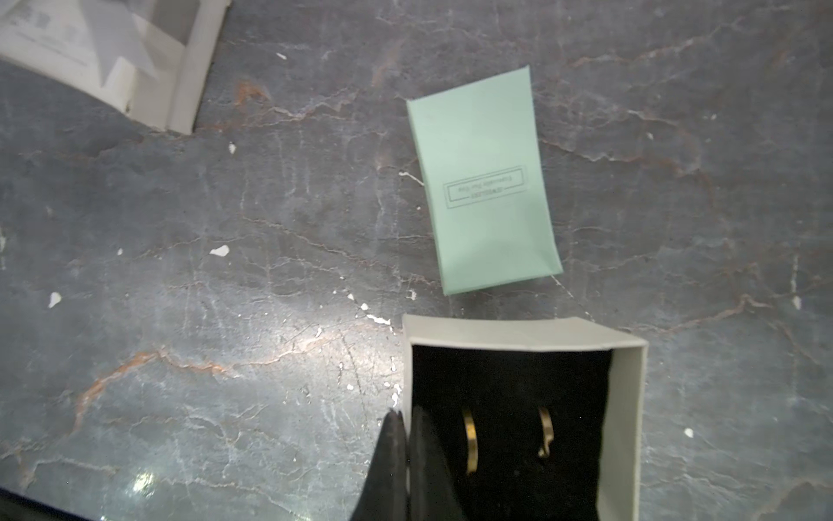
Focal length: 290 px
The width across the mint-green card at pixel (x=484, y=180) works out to 0.048 m.
